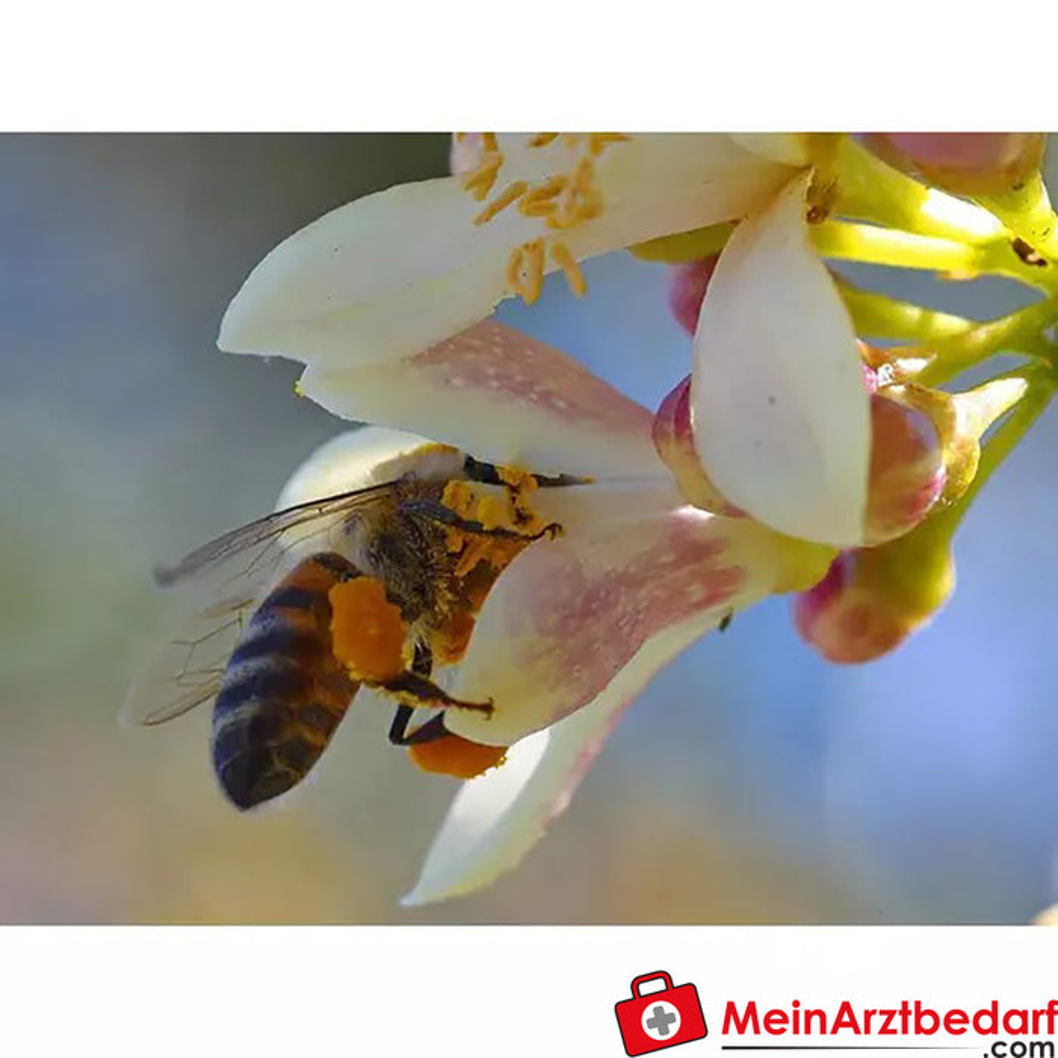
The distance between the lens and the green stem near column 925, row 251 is 0.074 metres.
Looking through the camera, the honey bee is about 0.076 metres away.
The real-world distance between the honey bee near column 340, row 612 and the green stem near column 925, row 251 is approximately 0.019 metres.
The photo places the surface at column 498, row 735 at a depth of 0.075 metres.
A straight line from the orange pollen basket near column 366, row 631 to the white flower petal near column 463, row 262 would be 0.011 metres long.
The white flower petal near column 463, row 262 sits 0.072 metres from the camera.
